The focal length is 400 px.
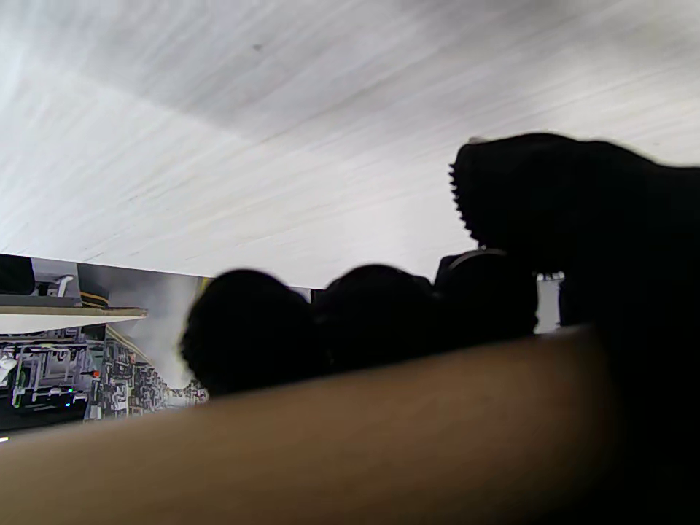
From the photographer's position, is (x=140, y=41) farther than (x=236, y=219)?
No

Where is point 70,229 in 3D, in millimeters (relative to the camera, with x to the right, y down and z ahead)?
(-177, -21, 277)

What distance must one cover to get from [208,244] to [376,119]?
0.728ft

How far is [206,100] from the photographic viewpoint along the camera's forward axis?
5.16 inches

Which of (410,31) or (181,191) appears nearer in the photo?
(410,31)

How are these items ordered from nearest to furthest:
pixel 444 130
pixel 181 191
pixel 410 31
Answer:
pixel 410 31
pixel 444 130
pixel 181 191

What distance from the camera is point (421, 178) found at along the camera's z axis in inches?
7.32

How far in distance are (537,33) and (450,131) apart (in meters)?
0.050

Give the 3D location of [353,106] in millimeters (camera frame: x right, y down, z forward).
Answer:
(2, -51, 131)

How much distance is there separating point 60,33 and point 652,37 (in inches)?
5.85

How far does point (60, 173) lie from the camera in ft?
0.621

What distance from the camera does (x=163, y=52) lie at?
11.0cm

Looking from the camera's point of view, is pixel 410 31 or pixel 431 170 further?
pixel 431 170

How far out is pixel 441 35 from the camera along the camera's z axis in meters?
0.099

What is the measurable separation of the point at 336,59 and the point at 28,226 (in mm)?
257

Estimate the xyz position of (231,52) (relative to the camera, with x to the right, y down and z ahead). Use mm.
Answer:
(-31, -55, 109)

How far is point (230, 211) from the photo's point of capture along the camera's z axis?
240 millimetres

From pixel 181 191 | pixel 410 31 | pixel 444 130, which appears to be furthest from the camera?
pixel 181 191

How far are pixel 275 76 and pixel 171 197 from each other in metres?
0.122

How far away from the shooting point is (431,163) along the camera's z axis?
171 mm

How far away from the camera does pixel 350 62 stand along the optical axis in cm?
11.1

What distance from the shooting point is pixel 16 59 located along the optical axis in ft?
0.377

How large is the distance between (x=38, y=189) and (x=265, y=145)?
4.91 inches
